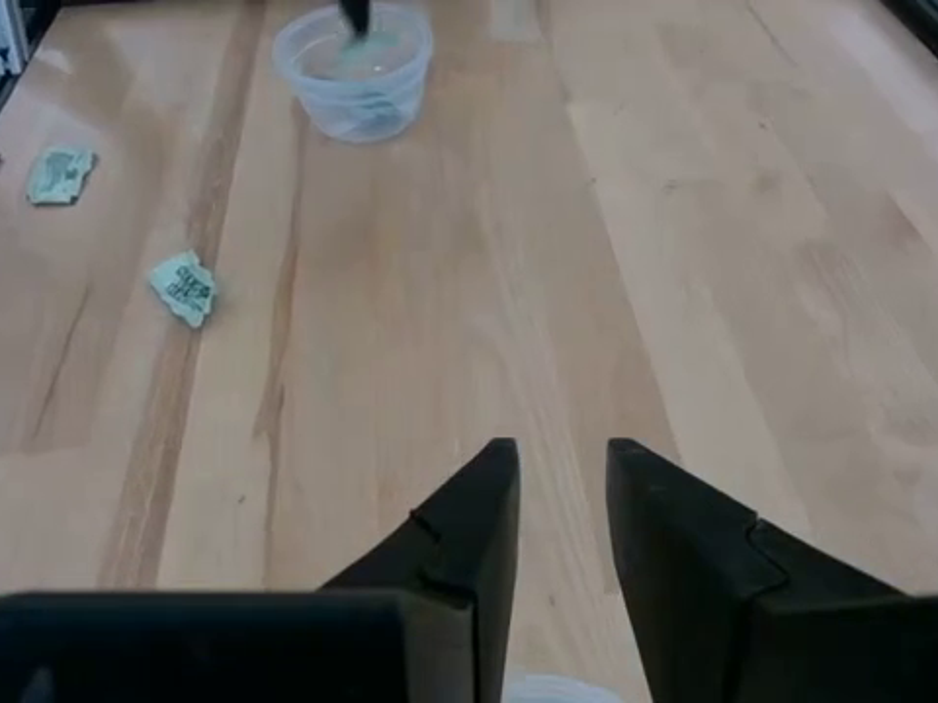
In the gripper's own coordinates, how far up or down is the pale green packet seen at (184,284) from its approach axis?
1.3 in down
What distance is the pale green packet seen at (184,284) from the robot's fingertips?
Approximately 12.5 in
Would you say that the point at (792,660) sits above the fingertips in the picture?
No
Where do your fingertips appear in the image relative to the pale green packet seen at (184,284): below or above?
Below
